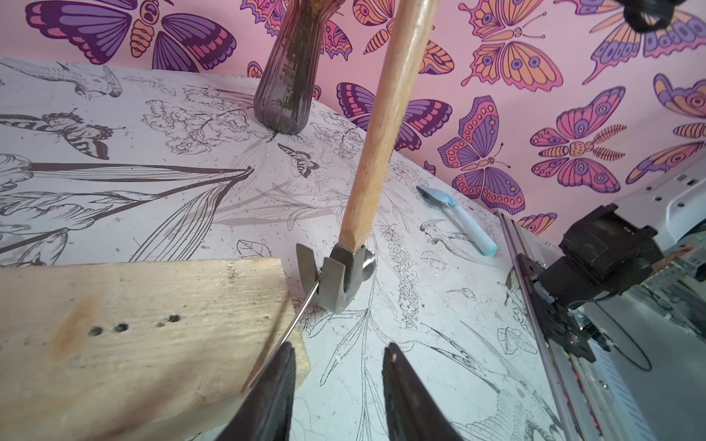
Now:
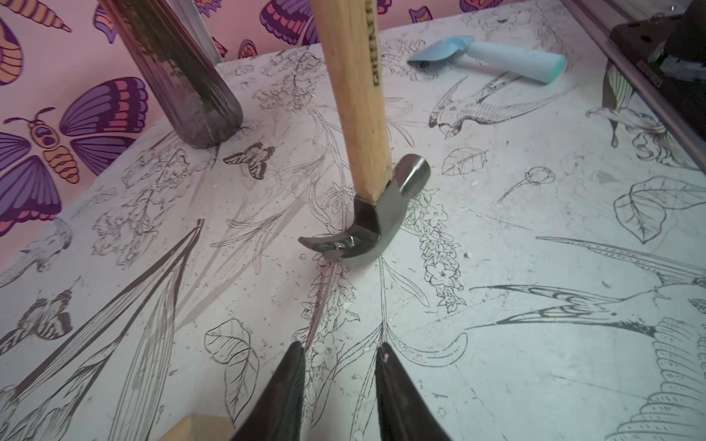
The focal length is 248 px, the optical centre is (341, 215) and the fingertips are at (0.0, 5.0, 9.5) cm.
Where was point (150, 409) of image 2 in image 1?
[178, 258]
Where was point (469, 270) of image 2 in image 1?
[422, 313]
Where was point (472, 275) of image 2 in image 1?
[424, 317]
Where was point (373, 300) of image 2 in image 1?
[364, 294]
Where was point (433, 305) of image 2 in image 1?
[399, 318]
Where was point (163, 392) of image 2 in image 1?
[193, 254]
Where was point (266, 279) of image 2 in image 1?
[295, 237]
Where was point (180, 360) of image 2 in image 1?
[213, 243]
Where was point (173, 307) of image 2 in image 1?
[214, 206]
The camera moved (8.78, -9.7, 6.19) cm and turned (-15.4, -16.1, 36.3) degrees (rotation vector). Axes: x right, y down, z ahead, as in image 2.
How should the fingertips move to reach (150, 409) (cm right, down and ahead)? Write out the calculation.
Same point in image 1: (178, 258)
Lens distortion: small
Without the rotation = (178, 258) rotated by (15.4, 16.1, -36.3) degrees = (293, 249)
Parallax in y = 249 − 409 = -160 px
Pixels from centre = 249 − 215 = 34 px
Depth = (focal length × move down − pixels from centre × move ahead) ÷ parallax = (248 × (-9.7) − 34 × 6.19) ÷ (-160) = (-2405.6 − 210.46) ÷ (-160) = -2616.06 ÷ (-160) = 16.4 cm
Right of the camera ≈ -12.6 cm
Down from the camera ≈ 12.0 cm
From the fingertips = (right, down, depth) − fingertips = (-12.6, 12.0, 16.4) − (0.0, 5.0, 9.5) = (-12.6, 7.0, 6.9) cm
If I closed now, would that point be between the fingertips? no
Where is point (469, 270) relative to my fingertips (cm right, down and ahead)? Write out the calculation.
Same point in image 1: (422, 313)
Lens distortion: small
Without the rotation = (422, 313) rotated by (15.4, 16.1, -36.3) degrees = (529, 159)
Parallax in y = 159 − 270 = -111 px
Pixels from centre = 159 − 215 = -56 px
Depth = (focal length × move down − pixels from centre × move ahead) ÷ parallax = (248 × (-9.7) − (-56) × 6.19) ÷ (-111) = (-2405.6 − (-346.64)) ÷ (-111) = -2058.96 ÷ (-111) = 18.5 cm
Right of the camera ≈ 9.5 cm
Down from the camera ≈ 3.8 cm
From the fingertips = (right, down, depth) − fingertips = (9.5, 3.8, 18.5) − (0.0, 5.0, 9.5) = (9.5, -1.2, 9.0) cm
If I closed now, would that point be between the fingertips? no
